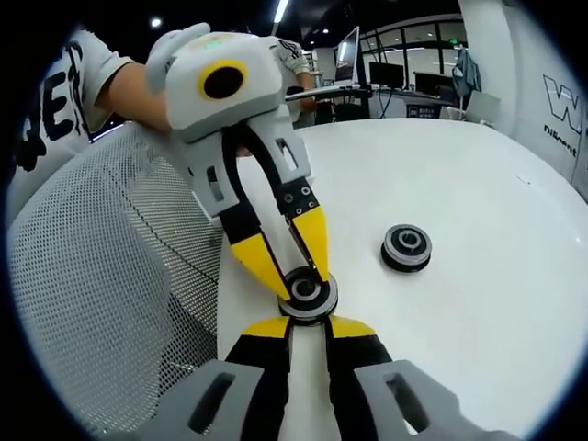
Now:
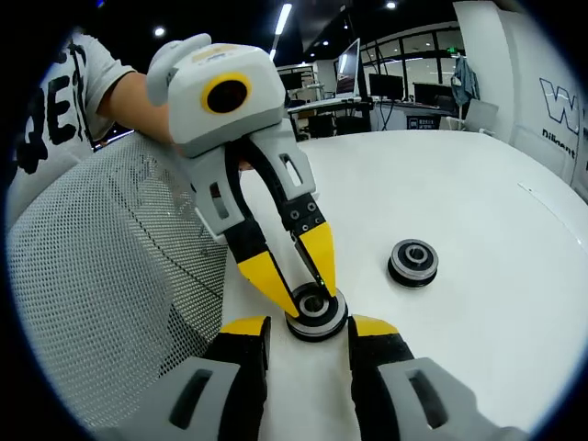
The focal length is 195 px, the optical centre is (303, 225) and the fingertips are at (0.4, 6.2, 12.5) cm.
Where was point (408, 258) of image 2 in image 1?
[401, 243]
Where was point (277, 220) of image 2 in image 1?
[272, 203]
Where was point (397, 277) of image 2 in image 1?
[390, 261]
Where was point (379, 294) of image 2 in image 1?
[371, 279]
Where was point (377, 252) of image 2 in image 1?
[370, 236]
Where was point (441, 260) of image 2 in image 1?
[434, 246]
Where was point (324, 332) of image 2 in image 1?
[314, 316]
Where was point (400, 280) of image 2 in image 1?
[392, 265]
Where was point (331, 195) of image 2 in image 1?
[328, 181]
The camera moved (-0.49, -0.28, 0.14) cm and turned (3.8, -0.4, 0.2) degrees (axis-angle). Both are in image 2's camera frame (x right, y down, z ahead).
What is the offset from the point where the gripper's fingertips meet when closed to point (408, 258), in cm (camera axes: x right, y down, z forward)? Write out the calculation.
Match in image 1: (401, 243)
Lens distortion: too large to triangulate
Depth by eye ≈ 13.2 cm
Right of the camera ≈ 8.0 cm
Down from the camera ≈ 2.5 cm
From the fingertips = (right, down, depth) - fingertips = (8.0, 2.5, 13.2) - (0.4, 6.2, 12.5) = (7.6, -3.7, 0.7) cm
Would the fingertips close on that exact spot? no
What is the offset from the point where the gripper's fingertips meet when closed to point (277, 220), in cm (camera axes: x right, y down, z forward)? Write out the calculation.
Match in image 1: (272, 203)
Lens distortion: small
Without the rotation = (272, 203) rotated by (-3.8, 0.4, -0.2) degrees = (273, 216)
Disparity in x = 273 - 277 = -4 px, too small to triangulate
Depth by eye ≈ 24.0 cm
Right of the camera = (x - centre x) * depth / focal length = (277 - 303) * 24.0 / 195 = -3.2 cm
Down from the camera = (y - centre y) * depth / focal length = (220 - 225) * 24.0 / 195 = -0.6 cm
From the fingertips = (right, down, depth) - fingertips = (-3.2, -0.6, 24.0) - (0.4, 6.2, 12.5) = (-3.6, -6.8, 11.5) cm
Would the fingertips close on that exact spot? no
